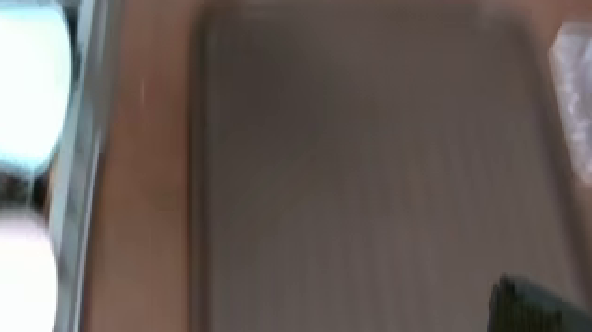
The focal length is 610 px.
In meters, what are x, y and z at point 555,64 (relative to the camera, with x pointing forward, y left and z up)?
(0.549, -0.219, 0.089)

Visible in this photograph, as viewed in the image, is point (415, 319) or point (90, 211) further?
point (415, 319)

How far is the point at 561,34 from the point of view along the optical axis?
561mm

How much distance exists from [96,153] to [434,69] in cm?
28.8

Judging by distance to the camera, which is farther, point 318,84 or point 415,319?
point 318,84

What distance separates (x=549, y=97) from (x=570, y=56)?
4.8cm

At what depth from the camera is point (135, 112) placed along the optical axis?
0.467 meters

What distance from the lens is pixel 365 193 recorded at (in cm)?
48.0

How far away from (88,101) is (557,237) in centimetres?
36.3

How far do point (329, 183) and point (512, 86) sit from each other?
0.608 ft

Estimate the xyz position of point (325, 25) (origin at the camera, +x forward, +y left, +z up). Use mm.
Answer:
(523, -24, 122)

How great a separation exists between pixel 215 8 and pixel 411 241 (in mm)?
245

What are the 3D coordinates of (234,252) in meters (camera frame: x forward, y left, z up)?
(0.445, 0.046, -0.062)

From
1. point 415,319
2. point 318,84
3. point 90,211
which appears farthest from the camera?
point 318,84

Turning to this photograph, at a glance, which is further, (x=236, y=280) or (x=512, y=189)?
(x=512, y=189)

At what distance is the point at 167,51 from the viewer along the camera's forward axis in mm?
489

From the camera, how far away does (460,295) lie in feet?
1.537

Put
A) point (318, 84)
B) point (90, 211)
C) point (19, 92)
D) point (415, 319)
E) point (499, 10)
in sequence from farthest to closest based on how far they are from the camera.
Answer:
point (499, 10) → point (318, 84) → point (415, 319) → point (90, 211) → point (19, 92)

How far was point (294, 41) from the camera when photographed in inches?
20.12

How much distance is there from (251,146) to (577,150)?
0.265m

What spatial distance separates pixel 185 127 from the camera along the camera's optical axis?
0.471 metres

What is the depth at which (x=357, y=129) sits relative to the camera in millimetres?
496

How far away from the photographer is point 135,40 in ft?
1.598
